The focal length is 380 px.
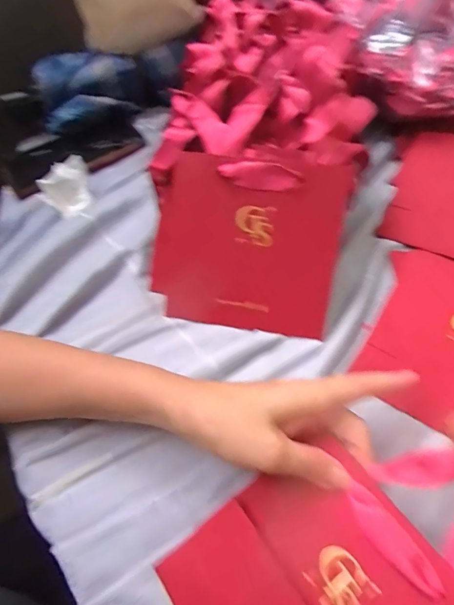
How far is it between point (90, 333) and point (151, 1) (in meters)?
0.369

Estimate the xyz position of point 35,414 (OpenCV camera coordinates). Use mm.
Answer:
(-135, 79, 266)

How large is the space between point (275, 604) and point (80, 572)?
0.122 m

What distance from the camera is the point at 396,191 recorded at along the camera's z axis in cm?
39.3

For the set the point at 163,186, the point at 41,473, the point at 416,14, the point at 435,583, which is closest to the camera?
the point at 435,583

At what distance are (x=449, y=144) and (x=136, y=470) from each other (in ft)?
1.433

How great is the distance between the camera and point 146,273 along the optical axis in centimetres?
35.2

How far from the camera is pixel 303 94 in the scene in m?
0.325

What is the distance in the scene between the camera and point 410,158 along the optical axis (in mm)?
411

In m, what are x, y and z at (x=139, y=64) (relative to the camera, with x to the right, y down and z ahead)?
(-0.107, -0.292, 0.461)

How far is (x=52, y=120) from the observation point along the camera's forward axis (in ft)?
1.525

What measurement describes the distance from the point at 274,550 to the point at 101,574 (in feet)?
0.361

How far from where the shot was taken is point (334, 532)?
21.8cm

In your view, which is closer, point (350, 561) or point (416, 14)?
point (350, 561)

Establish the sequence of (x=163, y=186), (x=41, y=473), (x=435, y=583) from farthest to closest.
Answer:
(x=163, y=186), (x=41, y=473), (x=435, y=583)

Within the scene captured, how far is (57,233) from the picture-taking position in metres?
0.389

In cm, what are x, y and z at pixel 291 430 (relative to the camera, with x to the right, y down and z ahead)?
(3.8, 7.6, 22.3)

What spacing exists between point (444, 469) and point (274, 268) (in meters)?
0.175

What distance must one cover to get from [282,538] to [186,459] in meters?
0.083

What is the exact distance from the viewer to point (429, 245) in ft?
1.197

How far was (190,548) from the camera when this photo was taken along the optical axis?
0.759 ft

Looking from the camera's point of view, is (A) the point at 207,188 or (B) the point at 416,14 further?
(B) the point at 416,14

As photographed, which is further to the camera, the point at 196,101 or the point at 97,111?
the point at 97,111
